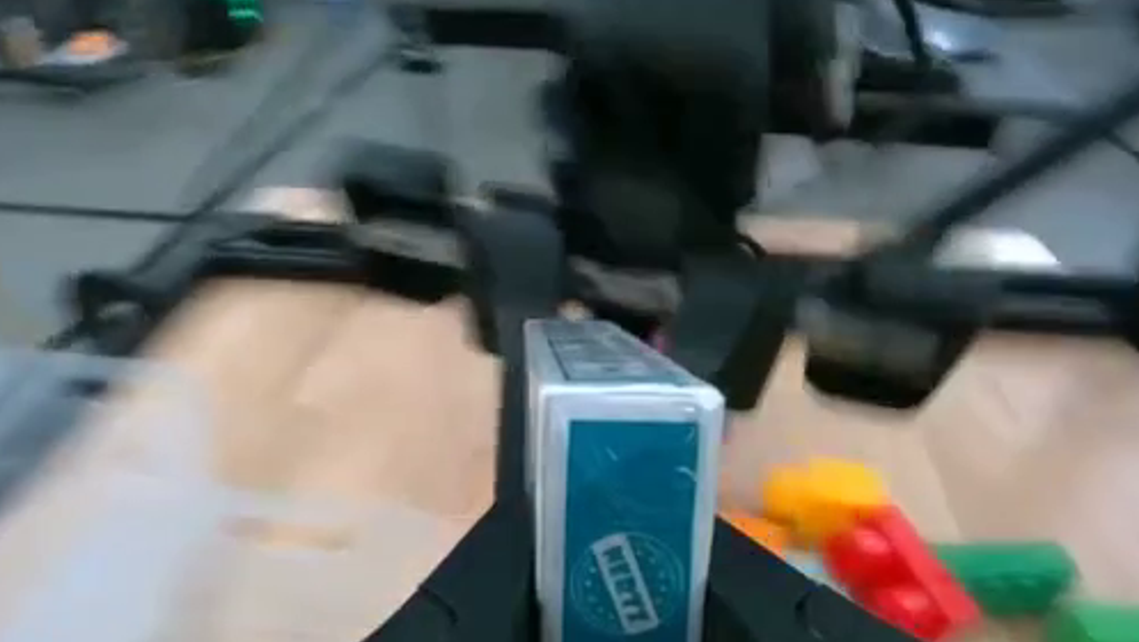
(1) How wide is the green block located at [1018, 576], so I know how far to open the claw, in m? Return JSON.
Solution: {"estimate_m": 0.034}
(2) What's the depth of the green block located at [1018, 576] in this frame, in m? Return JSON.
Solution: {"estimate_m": 0.339}
